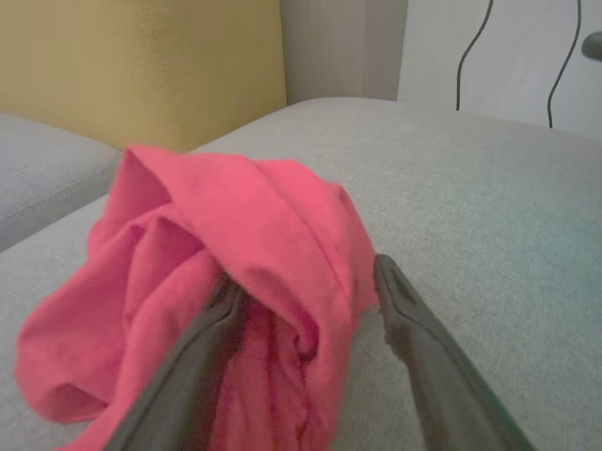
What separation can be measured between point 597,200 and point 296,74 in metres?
0.568

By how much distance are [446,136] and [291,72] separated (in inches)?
15.63

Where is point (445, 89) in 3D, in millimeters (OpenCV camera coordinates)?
(337, -318, 709)

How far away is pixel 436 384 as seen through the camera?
0.062 m

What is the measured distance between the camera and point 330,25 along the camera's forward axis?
0.583 meters

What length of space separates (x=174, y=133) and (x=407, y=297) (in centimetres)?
50.6

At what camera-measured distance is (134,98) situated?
476 mm

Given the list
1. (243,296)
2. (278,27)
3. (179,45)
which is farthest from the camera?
(278,27)

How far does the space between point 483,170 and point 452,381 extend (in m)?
0.313

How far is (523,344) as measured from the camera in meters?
0.159

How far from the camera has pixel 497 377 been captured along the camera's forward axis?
14.4 centimetres

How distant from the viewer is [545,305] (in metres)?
0.178

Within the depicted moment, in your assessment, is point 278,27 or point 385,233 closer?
point 385,233

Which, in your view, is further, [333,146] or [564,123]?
[564,123]

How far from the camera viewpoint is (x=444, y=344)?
0.225ft

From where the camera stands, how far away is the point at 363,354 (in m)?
0.154

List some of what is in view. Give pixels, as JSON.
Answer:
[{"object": "garment", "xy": [223, 207]}]

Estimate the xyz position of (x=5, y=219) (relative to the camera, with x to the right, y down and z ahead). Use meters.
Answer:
(-0.357, -0.007, 0.368)
